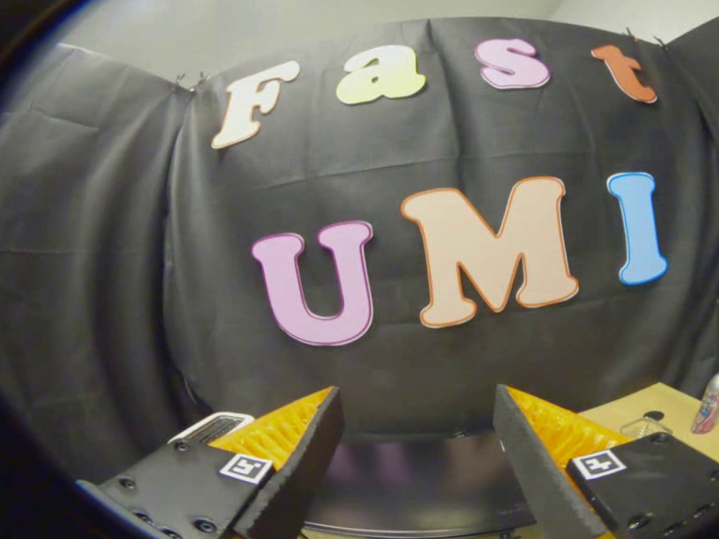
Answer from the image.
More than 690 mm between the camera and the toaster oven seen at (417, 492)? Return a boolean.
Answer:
false
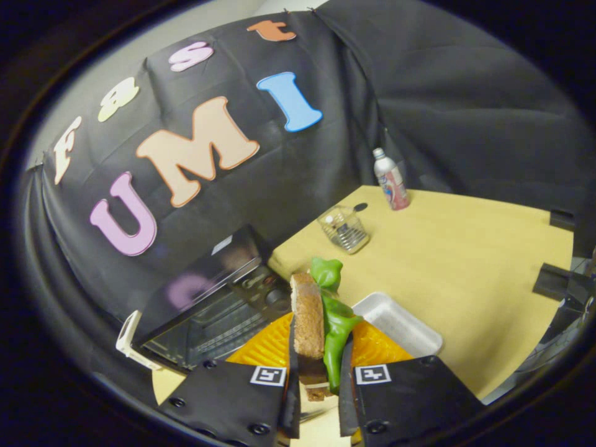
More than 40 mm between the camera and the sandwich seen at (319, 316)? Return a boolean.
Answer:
true
